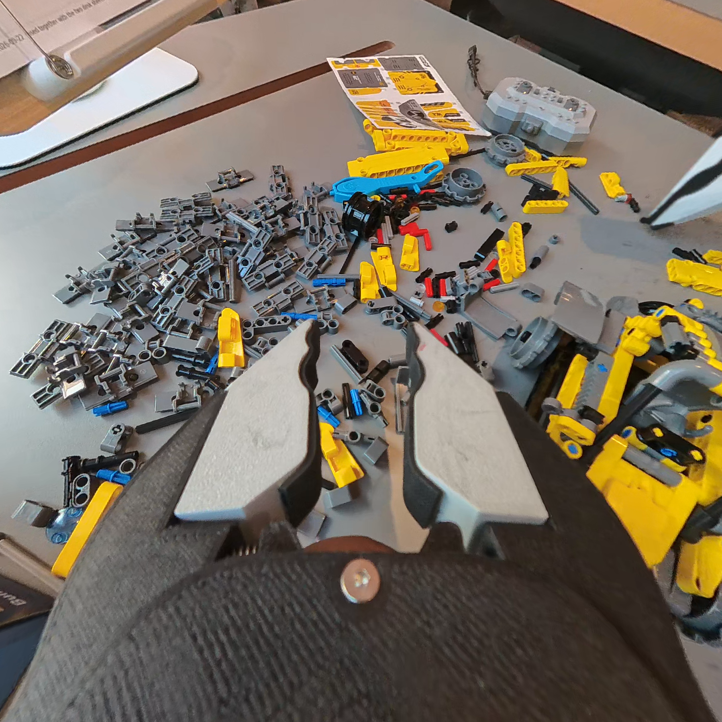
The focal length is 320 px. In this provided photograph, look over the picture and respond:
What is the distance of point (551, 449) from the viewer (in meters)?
0.08

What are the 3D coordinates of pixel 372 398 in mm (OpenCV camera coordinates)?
(7, 22, 197)

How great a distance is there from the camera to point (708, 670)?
0.15 meters

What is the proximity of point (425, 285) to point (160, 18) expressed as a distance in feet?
0.94

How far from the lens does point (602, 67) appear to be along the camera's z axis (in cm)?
42.8

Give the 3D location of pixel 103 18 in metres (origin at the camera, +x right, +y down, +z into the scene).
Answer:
(-0.178, -0.238, 0.222)

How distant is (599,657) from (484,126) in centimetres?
43.8

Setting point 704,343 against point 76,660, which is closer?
point 76,660

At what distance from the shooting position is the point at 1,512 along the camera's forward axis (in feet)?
0.53

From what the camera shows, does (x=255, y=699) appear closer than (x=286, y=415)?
Yes

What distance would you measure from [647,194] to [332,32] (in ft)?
1.42

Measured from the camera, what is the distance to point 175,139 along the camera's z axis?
296 mm

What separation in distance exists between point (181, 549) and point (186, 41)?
545 mm

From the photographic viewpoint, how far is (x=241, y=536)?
0.06 metres

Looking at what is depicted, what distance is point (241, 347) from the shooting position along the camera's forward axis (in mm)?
202

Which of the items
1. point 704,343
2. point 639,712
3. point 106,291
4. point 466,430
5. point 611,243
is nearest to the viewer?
point 639,712

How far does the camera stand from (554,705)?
0.129ft

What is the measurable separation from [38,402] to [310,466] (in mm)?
193

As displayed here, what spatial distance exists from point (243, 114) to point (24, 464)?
1.122ft

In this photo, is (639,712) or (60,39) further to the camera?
(60,39)

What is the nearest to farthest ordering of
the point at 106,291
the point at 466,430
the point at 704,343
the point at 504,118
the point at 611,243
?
the point at 466,430, the point at 704,343, the point at 106,291, the point at 611,243, the point at 504,118

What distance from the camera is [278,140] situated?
12.11 inches

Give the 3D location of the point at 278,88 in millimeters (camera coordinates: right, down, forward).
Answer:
(-89, -298, 348)
